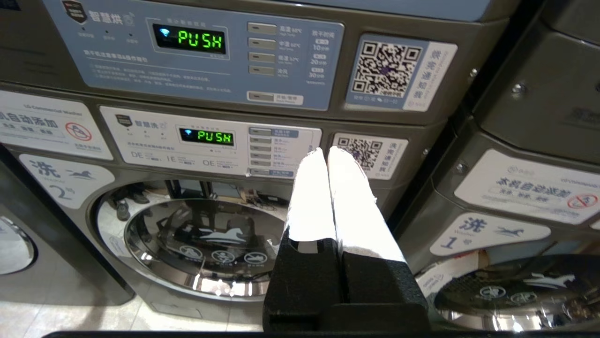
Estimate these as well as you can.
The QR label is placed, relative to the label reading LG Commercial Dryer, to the right in this shot.
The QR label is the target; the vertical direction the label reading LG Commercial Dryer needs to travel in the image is up.
